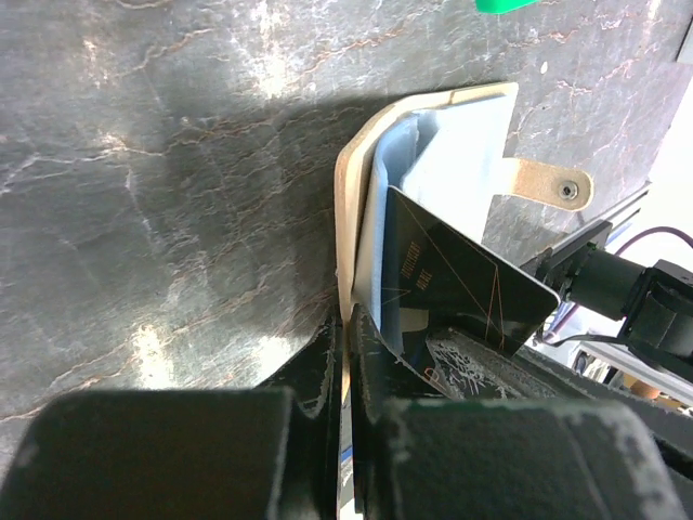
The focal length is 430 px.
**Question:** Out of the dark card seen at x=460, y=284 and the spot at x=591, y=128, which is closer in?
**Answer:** the dark card seen at x=460, y=284

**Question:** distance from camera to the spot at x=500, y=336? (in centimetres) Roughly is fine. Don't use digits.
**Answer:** twelve centimetres

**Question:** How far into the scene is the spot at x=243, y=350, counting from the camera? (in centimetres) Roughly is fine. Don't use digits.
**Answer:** sixteen centimetres

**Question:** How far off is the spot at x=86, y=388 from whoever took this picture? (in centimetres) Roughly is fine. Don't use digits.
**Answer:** twelve centimetres

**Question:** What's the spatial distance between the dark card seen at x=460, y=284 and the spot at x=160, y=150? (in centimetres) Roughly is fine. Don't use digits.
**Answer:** nine centimetres

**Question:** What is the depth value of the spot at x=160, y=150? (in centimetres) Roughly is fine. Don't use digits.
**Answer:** eleven centimetres

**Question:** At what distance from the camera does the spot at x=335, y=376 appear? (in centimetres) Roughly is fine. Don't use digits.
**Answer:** nine centimetres

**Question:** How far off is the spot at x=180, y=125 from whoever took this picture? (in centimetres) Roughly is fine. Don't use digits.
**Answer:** eleven centimetres

